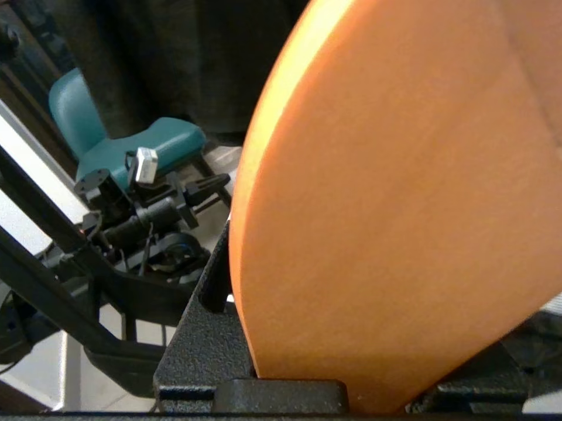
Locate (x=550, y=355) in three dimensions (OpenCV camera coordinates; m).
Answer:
(0.463, 0.250, 0.640)

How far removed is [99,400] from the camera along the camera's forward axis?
4.147 feet

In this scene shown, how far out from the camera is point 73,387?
129.3 cm

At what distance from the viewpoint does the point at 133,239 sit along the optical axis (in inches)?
23.42

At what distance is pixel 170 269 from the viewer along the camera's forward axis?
24.99 inches

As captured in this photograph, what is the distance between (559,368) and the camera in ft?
2.051

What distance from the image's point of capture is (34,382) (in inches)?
46.53

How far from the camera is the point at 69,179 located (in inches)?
57.11

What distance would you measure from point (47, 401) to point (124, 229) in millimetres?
955

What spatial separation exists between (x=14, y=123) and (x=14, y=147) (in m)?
0.081

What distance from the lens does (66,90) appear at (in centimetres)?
124.6

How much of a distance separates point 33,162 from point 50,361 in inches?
27.19

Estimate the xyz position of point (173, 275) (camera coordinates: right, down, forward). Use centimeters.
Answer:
(-18.0, 10.8, 64.0)

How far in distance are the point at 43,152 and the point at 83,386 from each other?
83.9cm

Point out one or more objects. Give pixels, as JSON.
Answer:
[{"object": "broad wooden hanger", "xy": [422, 192]}]
